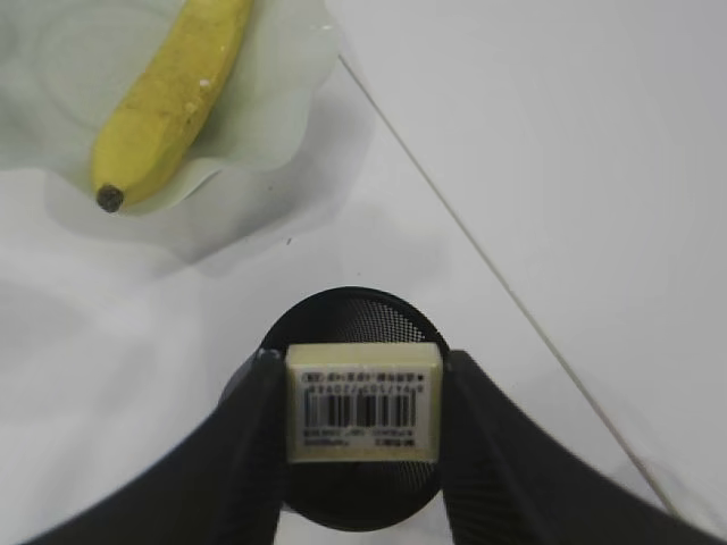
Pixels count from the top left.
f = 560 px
(1) Compared to the eraser at (364,404), how much farther from the lens is the spot at pixel (239,66), in mm? Digits only.
Solution: 221
(2) Compared to the spot at pixel (429,437), how much farther from the lens is the spot at pixel (423,206), in mm? Digits only.
Solution: 251
(3) Compared to the spot at pixel (265,85), how much farther from the lens is the spot at pixel (563,305), in mm? Digits only.
Solution: 55
(4) Order the spot at pixel (539,190) and the spot at pixel (688,162) by distance to the camera: which is closest?
Solution: spot at pixel (539,190)
(5) Let me check the distance from the eraser at (364,404) to the spot at pixel (429,437). (in mm) Digits only.
Solution: 15
